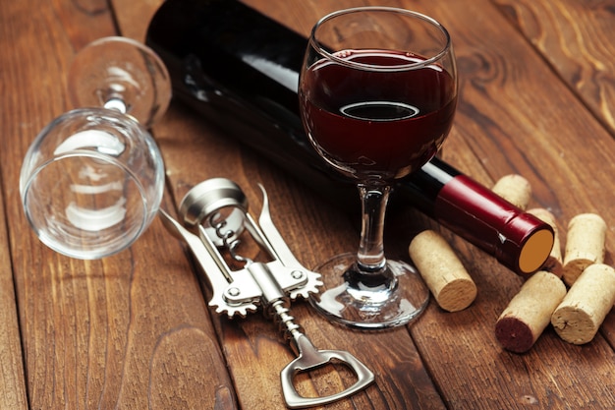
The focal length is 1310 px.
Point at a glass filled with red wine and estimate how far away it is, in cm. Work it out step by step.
Location: (375, 143)
Edges: (369, 328), (381, 7)
Apparent size = sqrt((381 - 369)^2 + (328 - 7)^2) = 321 px
Actual size: about 14.5 cm
Depth = focal length * actual size / apparent size = 1310 * 14.5 / 321 = 59.2 cm
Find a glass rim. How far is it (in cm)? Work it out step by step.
Location: (374, 66)
Edges: (309, 36), (451, 43)
Apparent size = sqrt((451 - 309)^2 + (43 - 36)^2) = 142 px
Actual size: about 6.3 cm
Depth = focal length * actual size / apparent size = 1310 * 6.3 / 142 = 58.1 cm
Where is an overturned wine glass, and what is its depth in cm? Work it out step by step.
Location: (100, 153)
Edges: (71, 256), (132, 41)
Apparent size = sqrt((132 - 71)^2 + (256 - 41)^2) = 223 px
Actual size: about 11.7 cm
Depth = focal length * actual size / apparent size = 1310 * 11.7 / 223 = 68.7 cm
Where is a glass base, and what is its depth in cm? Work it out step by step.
Location: (369, 294)
Edges: (312, 295), (428, 299)
Apparent size = sqrt((428 - 312)^2 + (299 - 295)^2) = 116 px
Actual size: about 5.8 cm
Depth = focal length * actual size / apparent size = 1310 * 5.8 / 116 = 65.5 cm
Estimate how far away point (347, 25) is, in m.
0.621
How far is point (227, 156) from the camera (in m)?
0.768
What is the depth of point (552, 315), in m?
0.623
